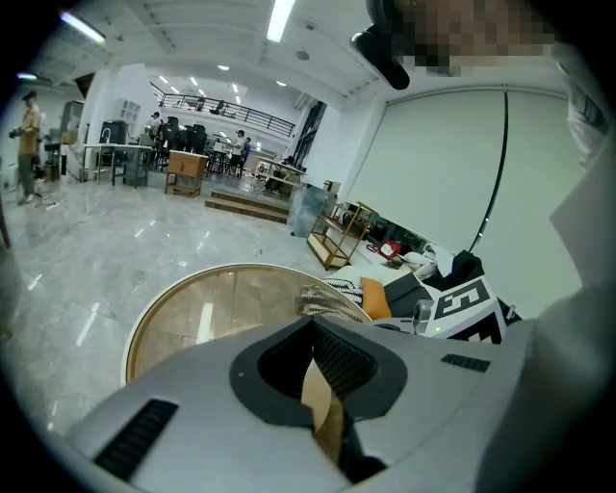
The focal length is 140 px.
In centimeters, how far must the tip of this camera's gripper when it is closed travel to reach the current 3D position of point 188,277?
36.8

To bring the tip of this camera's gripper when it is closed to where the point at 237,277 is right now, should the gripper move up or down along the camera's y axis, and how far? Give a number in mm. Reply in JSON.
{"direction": "down", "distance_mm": 51}

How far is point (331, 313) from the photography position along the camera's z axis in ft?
1.649

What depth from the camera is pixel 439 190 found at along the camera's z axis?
103.7cm

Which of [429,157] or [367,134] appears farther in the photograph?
[367,134]

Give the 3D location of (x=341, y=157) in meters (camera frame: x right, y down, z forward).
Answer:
(0.550, -1.477, 2.216)

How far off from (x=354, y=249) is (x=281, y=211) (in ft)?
5.737

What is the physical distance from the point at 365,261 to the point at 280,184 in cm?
317.1

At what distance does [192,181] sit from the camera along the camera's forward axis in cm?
204.7

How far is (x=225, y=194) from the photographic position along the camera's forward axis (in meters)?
2.269

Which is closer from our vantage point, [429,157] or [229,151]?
[429,157]

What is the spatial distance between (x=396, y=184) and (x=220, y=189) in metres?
2.817

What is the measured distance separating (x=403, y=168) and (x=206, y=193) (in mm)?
3199

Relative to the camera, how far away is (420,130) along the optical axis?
1.162m

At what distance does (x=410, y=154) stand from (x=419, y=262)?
126.1 cm

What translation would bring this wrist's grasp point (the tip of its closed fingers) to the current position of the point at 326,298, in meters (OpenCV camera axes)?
(0.059, 0.149, 0.407)

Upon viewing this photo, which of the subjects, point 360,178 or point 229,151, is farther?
point 229,151

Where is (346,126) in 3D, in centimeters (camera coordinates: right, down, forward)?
(69.5, -214.5, 216.7)

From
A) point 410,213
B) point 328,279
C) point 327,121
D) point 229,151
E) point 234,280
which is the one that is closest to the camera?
point 234,280

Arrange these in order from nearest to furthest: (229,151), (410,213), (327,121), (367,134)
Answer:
(410,213)
(367,134)
(327,121)
(229,151)

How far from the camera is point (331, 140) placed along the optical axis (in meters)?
2.603

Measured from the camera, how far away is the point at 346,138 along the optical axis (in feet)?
7.008

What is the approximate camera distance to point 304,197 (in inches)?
76.97

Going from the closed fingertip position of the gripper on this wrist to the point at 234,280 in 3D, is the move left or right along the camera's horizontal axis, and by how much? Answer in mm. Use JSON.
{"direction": "left", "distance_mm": 238}

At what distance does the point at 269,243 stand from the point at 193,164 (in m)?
1.891

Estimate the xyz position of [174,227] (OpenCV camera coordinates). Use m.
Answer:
(-1.365, -0.171, 1.166)

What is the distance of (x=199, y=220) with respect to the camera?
4.988ft
